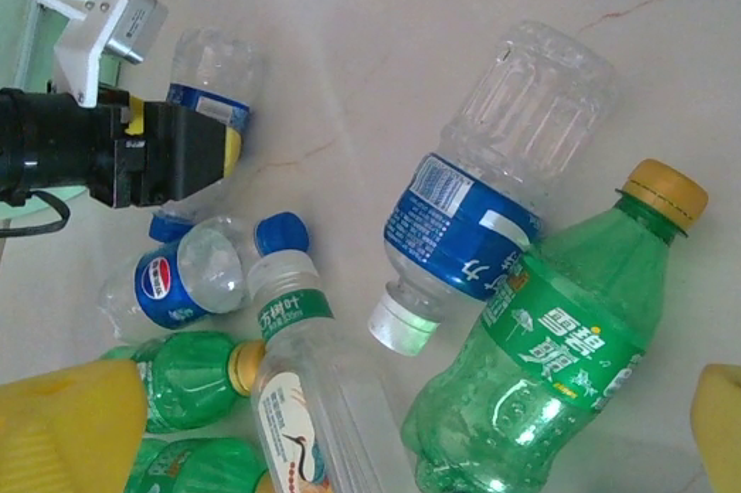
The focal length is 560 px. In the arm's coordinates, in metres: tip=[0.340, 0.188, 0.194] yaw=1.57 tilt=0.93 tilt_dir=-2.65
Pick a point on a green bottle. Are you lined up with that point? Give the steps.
Green bottle: at (563, 390)
Where the gripper would land if it went straight down: (613, 381)
Offset right in the image ≈ -0.016 m
Offset up in the image ≈ -0.003 m
Image right, in the arm's axes = (cos(yaw), sin(yaw)) = (cos(1.57), sin(1.57)) = (0.001, 1.000)
Image up, in the arm's axes = (-sin(yaw), cos(yaw)) = (-1.000, 0.001)
Move = offset right × image right + offset up × image up = -0.016 × (0.001, 1.000) + (-0.003) × (-1.000, 0.001) = (0.003, -0.016) m
Goal = tip + move = (0.340, 0.188) + (0.003, -0.016) = (0.343, 0.172) m
Length of the move = √(0.003² + (-0.016)²) = 0.016 m
Lined up (within 0.02 m)? 0.016 < 0.02, so yes
